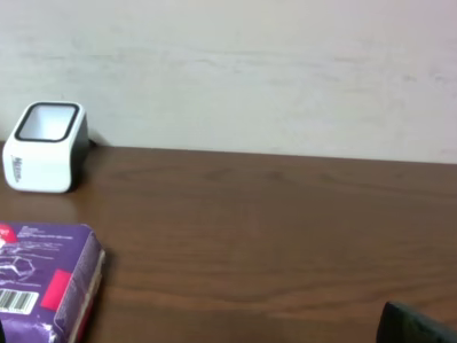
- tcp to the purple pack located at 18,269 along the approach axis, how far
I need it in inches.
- Around 6.0 in.
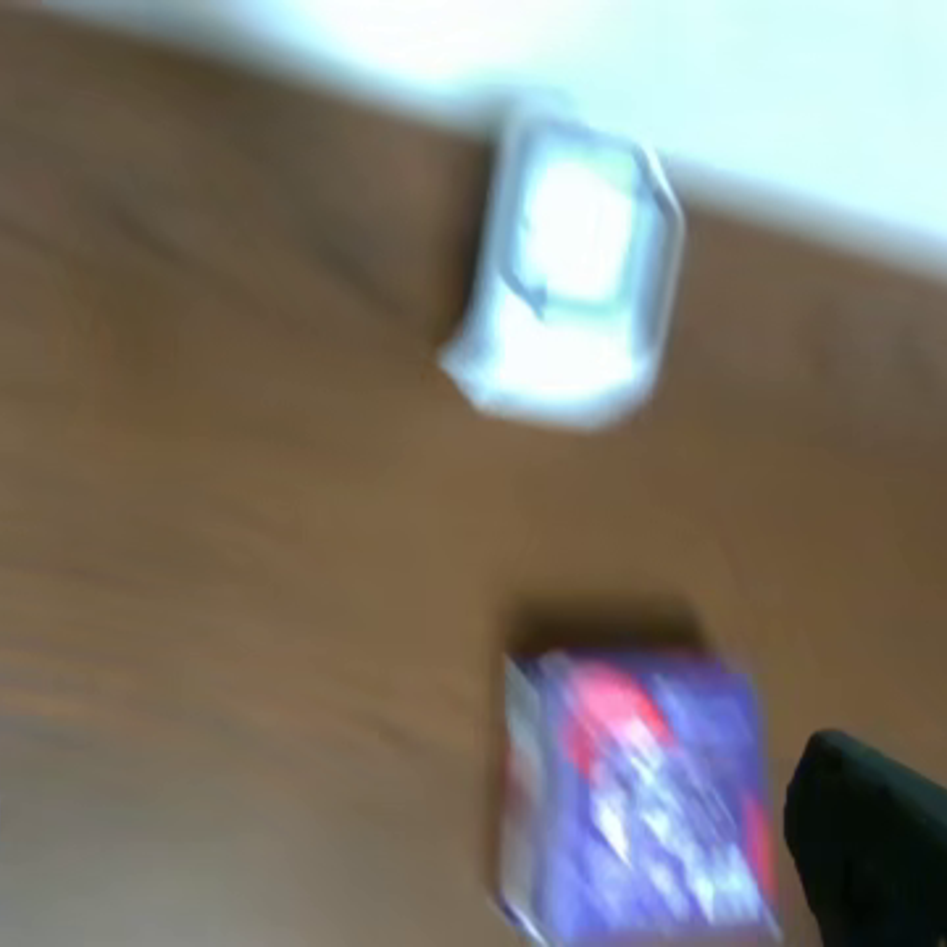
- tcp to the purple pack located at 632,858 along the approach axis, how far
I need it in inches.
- Around 7.7 in.
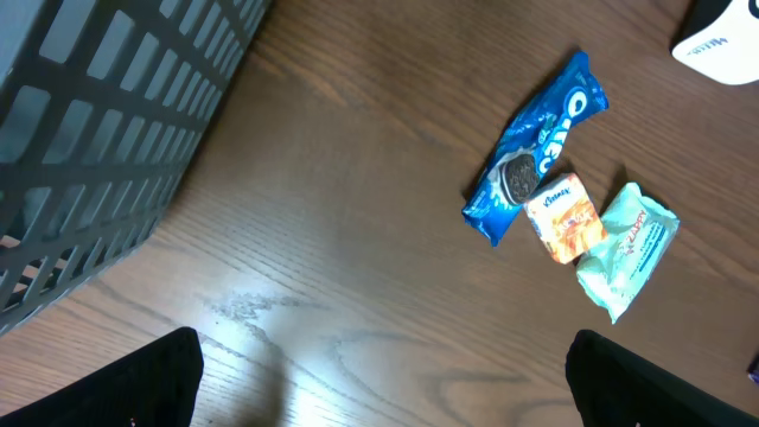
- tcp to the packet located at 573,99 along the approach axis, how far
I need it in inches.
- Around 11.1 in.
